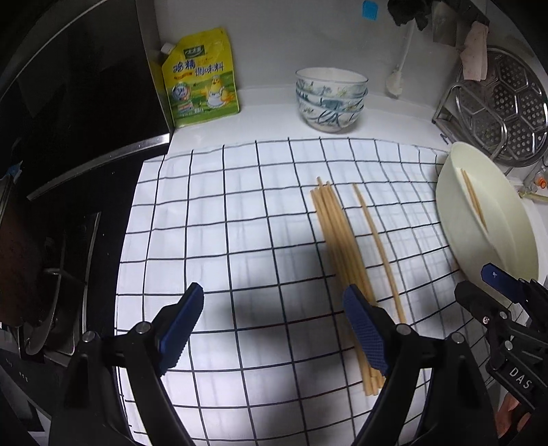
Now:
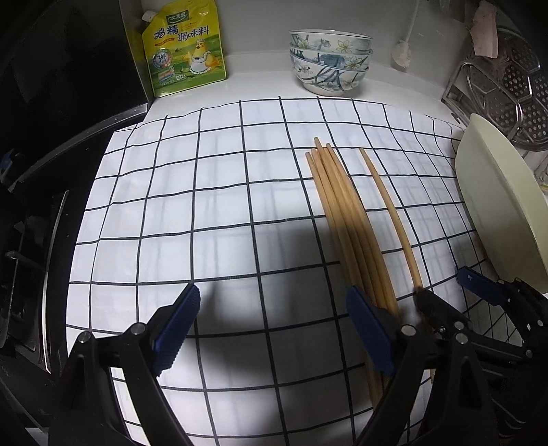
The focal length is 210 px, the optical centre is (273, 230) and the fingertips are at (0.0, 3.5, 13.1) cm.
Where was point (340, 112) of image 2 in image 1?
[338, 151]
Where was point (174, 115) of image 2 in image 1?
[199, 151]
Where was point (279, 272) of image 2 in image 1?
[292, 283]
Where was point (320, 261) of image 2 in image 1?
[321, 274]
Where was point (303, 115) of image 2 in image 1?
[308, 155]
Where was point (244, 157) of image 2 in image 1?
[263, 195]
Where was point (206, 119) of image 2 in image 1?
[228, 157]
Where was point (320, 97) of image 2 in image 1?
[321, 137]
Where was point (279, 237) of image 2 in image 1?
[292, 258]
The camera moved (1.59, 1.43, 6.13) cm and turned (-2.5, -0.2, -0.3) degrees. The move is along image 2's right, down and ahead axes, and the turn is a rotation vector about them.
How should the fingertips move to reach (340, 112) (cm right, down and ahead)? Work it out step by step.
Same point in image 1: (338, 151)
Lens distortion: too large to triangulate
Depth by eye: about 21.5 cm
Right of the camera: about 8.1 cm
Down from the camera: about -14.2 cm
Offset = (right, down, depth) - fingertips = (8.1, -14.2, 21.5) - (0.0, 3.5, 13.1) = (8.1, -17.7, 8.4) cm
Is that point where the fingertips would close? no
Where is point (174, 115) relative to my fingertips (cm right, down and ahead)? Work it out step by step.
Same point in image 1: (199, 151)
Lens distortion: too large to triangulate
Depth by eye: about 20.7 cm
Right of the camera: about -12.1 cm
Down from the camera: about -13.9 cm
Offset = (right, down, depth) - fingertips = (-12.1, -13.9, 20.7) - (0.0, 3.5, 13.1) = (-12.1, -17.4, 7.6) cm
Is that point where the fingertips would close? no
